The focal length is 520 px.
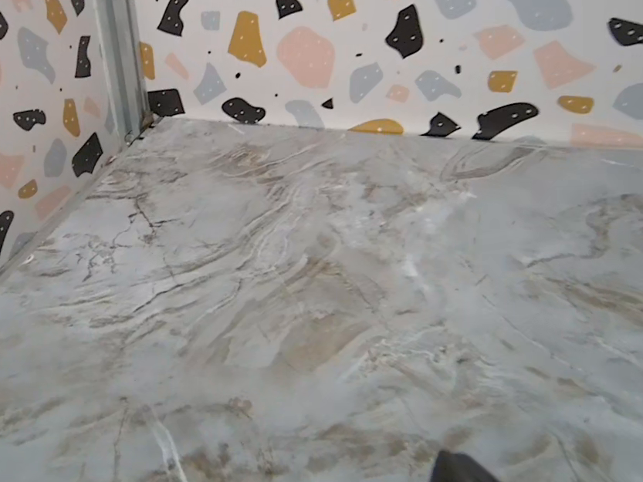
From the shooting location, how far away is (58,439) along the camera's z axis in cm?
23.8

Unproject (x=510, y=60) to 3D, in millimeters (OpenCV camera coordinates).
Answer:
(157, -151, 513)

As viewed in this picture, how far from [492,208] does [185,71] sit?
1.097ft

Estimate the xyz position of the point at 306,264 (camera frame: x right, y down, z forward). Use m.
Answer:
(-0.013, 0.014, 0.358)

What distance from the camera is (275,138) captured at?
50.7 cm

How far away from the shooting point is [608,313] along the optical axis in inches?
13.35

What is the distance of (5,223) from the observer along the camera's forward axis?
0.406 meters

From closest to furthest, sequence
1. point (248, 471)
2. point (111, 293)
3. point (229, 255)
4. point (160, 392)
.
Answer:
1. point (248, 471)
2. point (160, 392)
3. point (111, 293)
4. point (229, 255)

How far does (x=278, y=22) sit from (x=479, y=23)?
0.178 m

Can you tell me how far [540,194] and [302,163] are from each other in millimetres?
176

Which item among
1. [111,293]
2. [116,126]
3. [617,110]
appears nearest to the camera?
[111,293]

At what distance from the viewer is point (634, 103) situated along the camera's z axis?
0.521 m

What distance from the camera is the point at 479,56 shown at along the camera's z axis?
515 mm

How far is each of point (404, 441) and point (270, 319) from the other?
93 mm

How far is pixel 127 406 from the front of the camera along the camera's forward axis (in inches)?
10.19

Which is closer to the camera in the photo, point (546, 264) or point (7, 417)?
point (7, 417)

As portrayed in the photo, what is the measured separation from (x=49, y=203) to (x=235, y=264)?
0.238 meters

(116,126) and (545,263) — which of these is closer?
(545,263)

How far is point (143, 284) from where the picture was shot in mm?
330

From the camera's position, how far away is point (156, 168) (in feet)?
1.487

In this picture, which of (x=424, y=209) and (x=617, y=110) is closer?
(x=424, y=209)

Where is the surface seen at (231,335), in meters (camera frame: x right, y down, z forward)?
(-0.053, 0.051, 0.302)

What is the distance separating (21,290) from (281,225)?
18.9 cm
